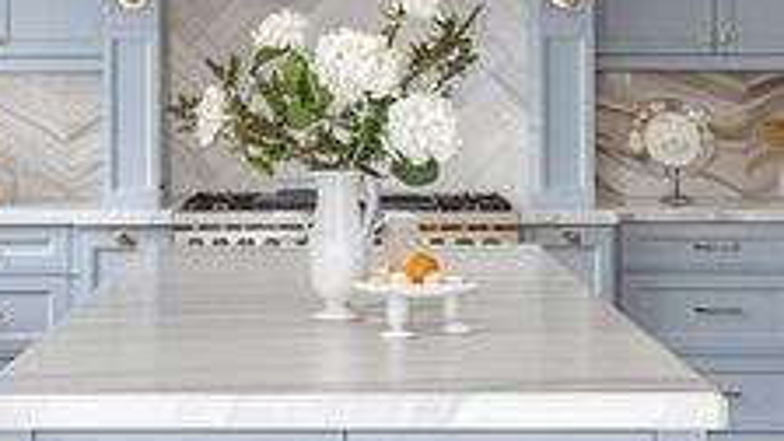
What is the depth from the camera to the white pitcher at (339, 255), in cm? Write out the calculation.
Edges: (347, 170), (334, 321)
Actual span across the line of sight ≈ 25.0 cm
Span in pixels = sqrt((347 - 334)^2 + (321 - 170)^2) = 152 px
Focal length ≈ 2250 px
Depth = focal length * actual span / span in pixels = 2250 * 25.0 / 152 = 370.1 cm
